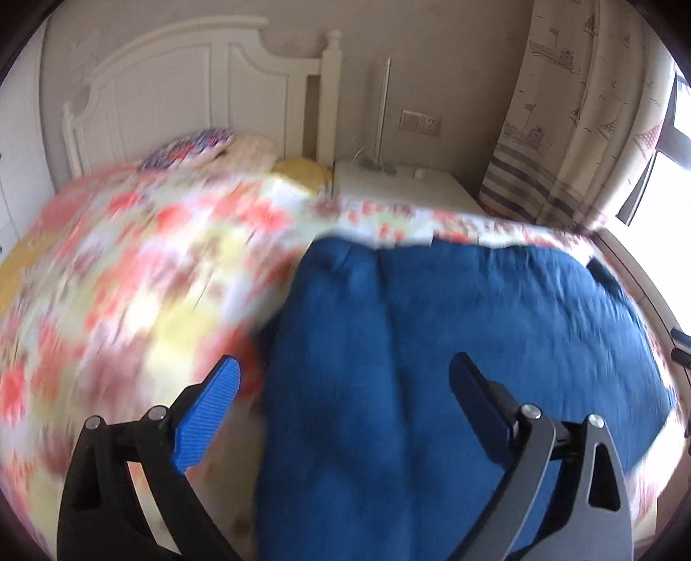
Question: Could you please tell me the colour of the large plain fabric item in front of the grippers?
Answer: Dark blue

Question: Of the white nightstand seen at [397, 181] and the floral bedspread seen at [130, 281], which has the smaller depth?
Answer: I'd say the floral bedspread.

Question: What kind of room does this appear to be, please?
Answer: A bedroom

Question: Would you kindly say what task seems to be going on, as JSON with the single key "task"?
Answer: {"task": "handling or arranging a blue fabric item on a bed"}

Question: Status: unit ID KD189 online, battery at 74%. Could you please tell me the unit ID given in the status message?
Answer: The unit ID is KD189.

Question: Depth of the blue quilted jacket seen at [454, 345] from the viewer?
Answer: About 17.9 cm.

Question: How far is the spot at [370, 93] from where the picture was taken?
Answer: Roughly 83.7 cm.

